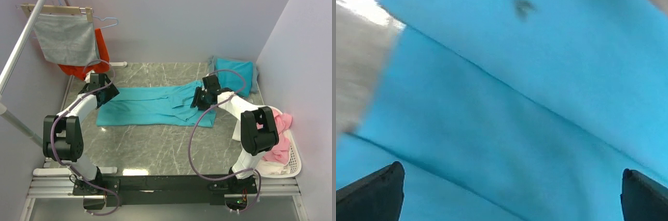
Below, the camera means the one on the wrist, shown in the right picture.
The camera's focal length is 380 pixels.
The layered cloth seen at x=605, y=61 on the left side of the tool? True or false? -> False.
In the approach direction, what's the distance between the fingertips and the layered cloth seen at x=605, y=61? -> 10.4 cm.
